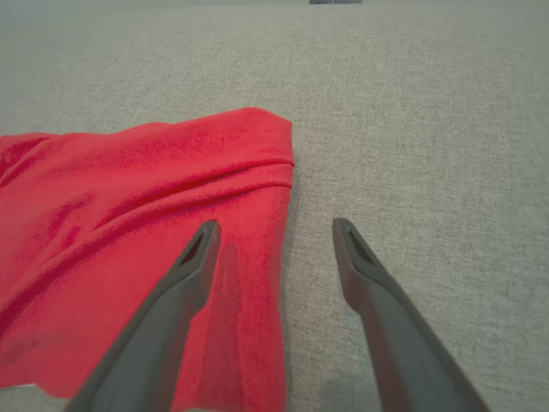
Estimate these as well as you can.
the depth at the garment seen at 118,229? Roughly is fine.
About 14 cm
How far away does the surface at 448,246 sit from the point where this was shot? Roughly is fine.
About 14 cm
Depth to the surface at 446,181, please. Roughly is fine.
About 16 cm
What's the distance from my viewpoint to the surface at 464,316? Roughly is fine.
About 13 cm
Please tell me the depth of the surface at 39,367 as seen from the camera. Roughly is fine.
About 13 cm
Depth estimate for the surface at 107,252, please. Roughly is fine.
About 14 cm
Does the surface at 152,113 lie farther from the camera than the surface at 468,231? Return a boolean.
True
Estimate how far the surface at 446,181 lies from the garment seen at 118,229 in the physical scene. Roughly is fine.
About 18 cm
